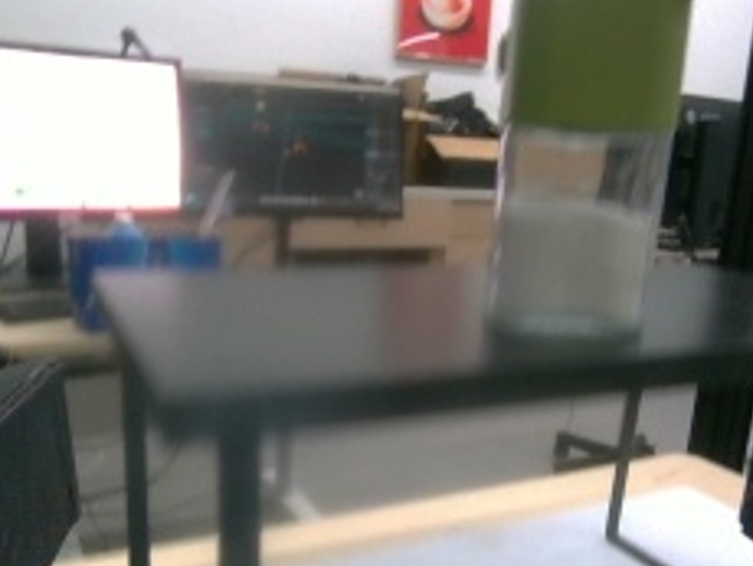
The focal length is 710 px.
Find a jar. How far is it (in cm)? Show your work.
Position in the image: (587, 142)
Opposite edges: (505, 134), (666, 161)
Apparent size = sqrt((666 - 505)^2 + (161 - 134)^2) = 163 px
Physical size ≈ 5.8 cm
Distance = focal length * physical size / apparent size = 710 * 5.8 / 163 = 25.3 cm
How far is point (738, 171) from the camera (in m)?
1.312
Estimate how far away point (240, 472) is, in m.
0.190
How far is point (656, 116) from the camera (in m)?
0.245
